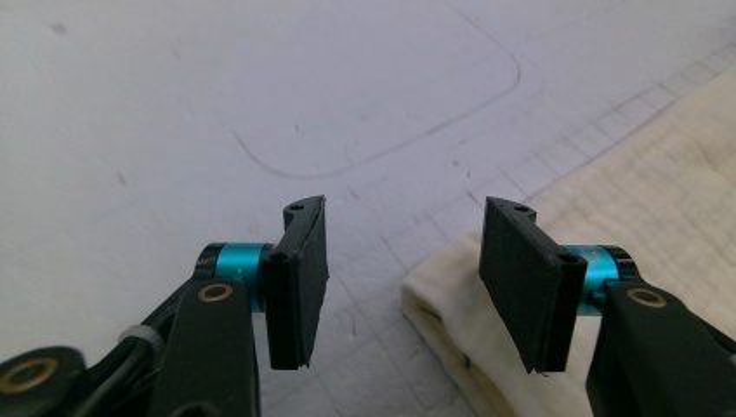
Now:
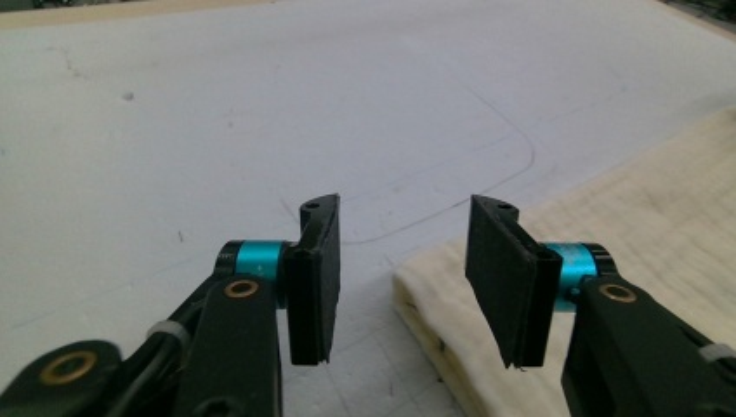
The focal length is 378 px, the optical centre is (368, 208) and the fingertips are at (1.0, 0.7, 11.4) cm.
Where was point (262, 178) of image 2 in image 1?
[214, 112]
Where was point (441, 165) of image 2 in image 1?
[416, 90]
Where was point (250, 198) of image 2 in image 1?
[200, 135]
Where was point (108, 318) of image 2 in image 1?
[41, 269]
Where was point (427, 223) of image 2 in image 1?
[398, 152]
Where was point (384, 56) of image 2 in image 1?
out of view
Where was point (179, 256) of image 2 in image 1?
[120, 199]
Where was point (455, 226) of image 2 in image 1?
[430, 155]
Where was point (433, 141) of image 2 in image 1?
[406, 63]
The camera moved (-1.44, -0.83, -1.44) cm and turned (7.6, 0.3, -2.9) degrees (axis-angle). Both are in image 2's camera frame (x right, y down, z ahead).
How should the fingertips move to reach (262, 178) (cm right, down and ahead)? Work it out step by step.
Match in image 1: (214, 112)
Lens distortion: small
Without the rotation = (214, 112) rotated by (-7.6, -0.3, 2.9) degrees = (219, 156)
Parallax in x = 219 − 262 = -43 px
Pixels from centre = 219 − 368 = -149 px
Depth = (focal length × move right − pixels from centre × move ahead) ÷ parallax = (378 × (-1.44) − (-149) × (-1.44)) ÷ (-43) = (-544.32 − 214.56) ÷ (-43) = -758.88 ÷ (-43) = 17.6 cm
Right of the camera = (x − centre x) × depth ÷ focal length = (262 − 368) × 17.6 ÷ 378 = -4.9 cm
Down from the camera = (y − centre y) × depth ÷ focal length = (178 − 208) × 17.6 ÷ 378 = -1.4 cm
Offset = (right, down, depth) − fingertips = (-4.9, -1.4, 17.6) − (1.0, 0.7, 11.4) = (-5.9, -2.1, 6.2) cm
If I closed now, would that point be between the fingertips? no
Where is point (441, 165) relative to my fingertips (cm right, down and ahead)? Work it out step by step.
Match in image 1: (416, 90)
Lens distortion: small
Without the rotation = (416, 90) rotated by (-7.6, -0.3, 2.9) degrees = (417, 146)
Parallax in x = 417 − 441 = -24 px
Pixels from centre = 417 − 368 = 49 px
Depth = (focal length × move right − pixels from centre × move ahead) ÷ parallax = (378 × (-1.44) − 49 × (-1.44)) ÷ (-24) = (-544.32 − (-70.56)) ÷ (-24) = -473.76 ÷ (-24) = 19.7 cm
Right of the camera = (x − centre x) × depth ÷ focal length = (441 − 368) × 19.7 ÷ 378 = 3.8 cm
Down from the camera = (y − centre y) × depth ÷ focal length = (165 − 208) × 19.7 ÷ 378 = -2.2 cm
Offset = (right, down, depth) − fingertips = (3.8, -2.2, 19.7) − (1.0, 0.7, 11.4) = (2.8, -2.9, 8.3) cm
If I closed now, would that point be between the fingertips? no
